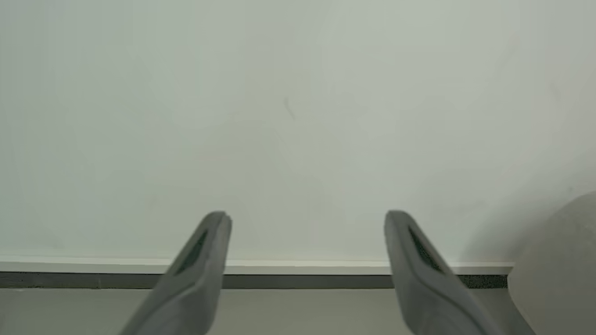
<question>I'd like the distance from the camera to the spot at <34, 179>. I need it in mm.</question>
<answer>roughly 568 mm</answer>
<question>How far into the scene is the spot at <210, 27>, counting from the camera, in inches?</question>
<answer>roughly 20 in</answer>
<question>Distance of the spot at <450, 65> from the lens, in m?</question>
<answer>roughly 0.57 m</answer>
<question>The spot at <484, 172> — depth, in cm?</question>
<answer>roughly 67 cm</answer>
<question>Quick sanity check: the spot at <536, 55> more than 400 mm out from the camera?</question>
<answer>yes</answer>
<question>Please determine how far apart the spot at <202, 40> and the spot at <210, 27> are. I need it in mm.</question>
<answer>roughly 20 mm</answer>
